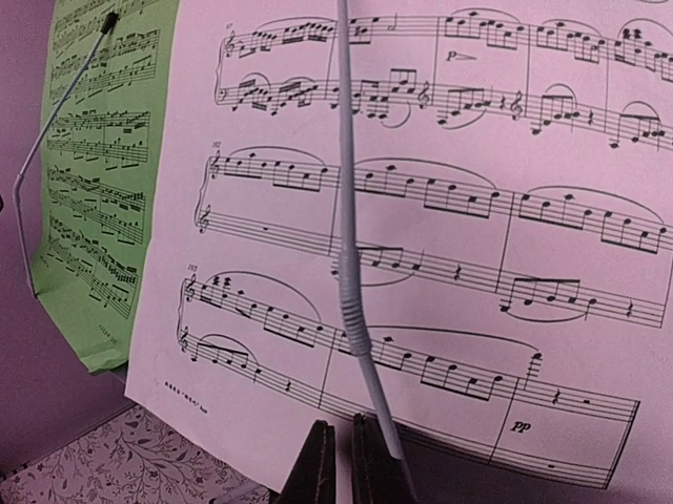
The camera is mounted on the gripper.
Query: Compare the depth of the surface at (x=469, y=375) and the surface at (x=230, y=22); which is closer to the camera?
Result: the surface at (x=469, y=375)
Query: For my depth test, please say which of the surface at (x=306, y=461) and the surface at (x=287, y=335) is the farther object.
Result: the surface at (x=287, y=335)
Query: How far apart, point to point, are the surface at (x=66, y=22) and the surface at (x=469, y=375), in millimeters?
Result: 315 millimetres
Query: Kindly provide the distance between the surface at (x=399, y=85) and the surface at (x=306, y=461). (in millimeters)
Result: 95 millimetres
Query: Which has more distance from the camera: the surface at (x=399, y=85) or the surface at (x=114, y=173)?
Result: the surface at (x=114, y=173)
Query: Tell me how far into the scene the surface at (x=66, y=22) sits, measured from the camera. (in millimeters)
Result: 170 millimetres
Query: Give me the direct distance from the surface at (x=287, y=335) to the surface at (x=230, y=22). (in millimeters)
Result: 112 millimetres
